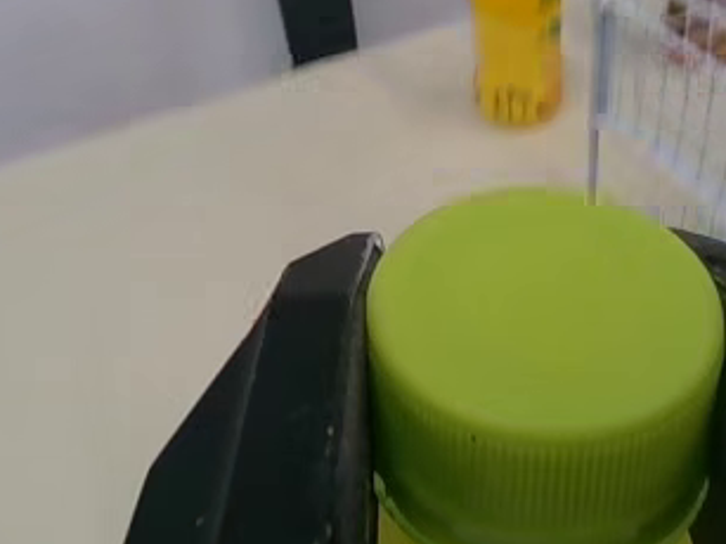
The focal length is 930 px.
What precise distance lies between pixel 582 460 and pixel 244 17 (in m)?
0.815

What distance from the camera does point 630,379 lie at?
72mm

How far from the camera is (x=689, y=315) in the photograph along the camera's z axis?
7.6cm

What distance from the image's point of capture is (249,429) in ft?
0.224

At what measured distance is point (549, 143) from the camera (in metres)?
0.610

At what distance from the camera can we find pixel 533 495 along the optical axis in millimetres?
73

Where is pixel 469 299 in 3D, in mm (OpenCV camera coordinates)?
(9, 2, 80)

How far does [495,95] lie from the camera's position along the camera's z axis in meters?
0.621

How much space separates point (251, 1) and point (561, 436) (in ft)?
2.660

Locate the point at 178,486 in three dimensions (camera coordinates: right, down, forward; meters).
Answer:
(-0.013, 0.015, 0.067)

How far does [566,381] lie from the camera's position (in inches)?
2.85

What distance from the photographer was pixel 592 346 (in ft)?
0.245

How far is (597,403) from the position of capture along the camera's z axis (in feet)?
0.231

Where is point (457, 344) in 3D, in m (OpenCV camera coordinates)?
(0.008, 0.006, 0.076)

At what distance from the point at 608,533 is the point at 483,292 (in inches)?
0.85
